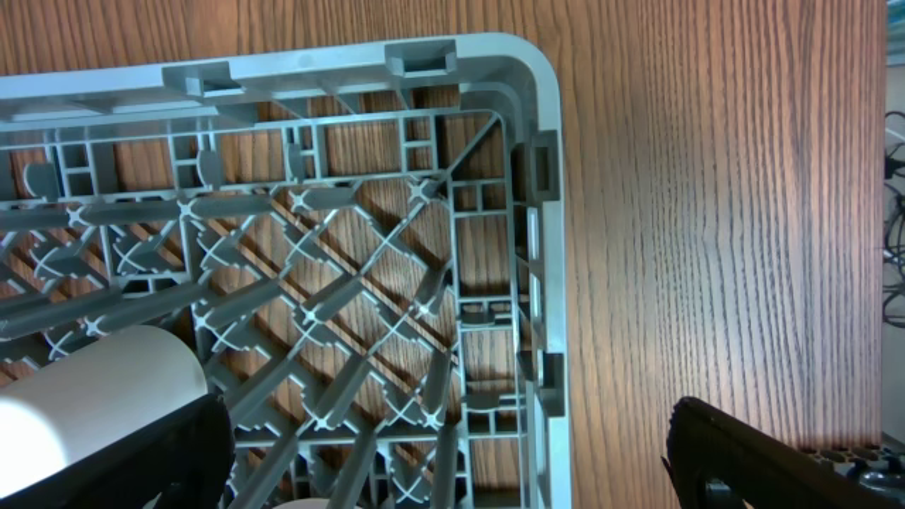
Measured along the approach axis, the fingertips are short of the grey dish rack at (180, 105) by 168 millimeters.
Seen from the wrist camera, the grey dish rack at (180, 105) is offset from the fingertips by 137 millimeters left.
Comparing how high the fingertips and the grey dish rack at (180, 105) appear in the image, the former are lower.
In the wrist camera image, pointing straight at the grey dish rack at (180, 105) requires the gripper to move up.
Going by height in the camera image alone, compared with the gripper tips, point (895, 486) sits lower.
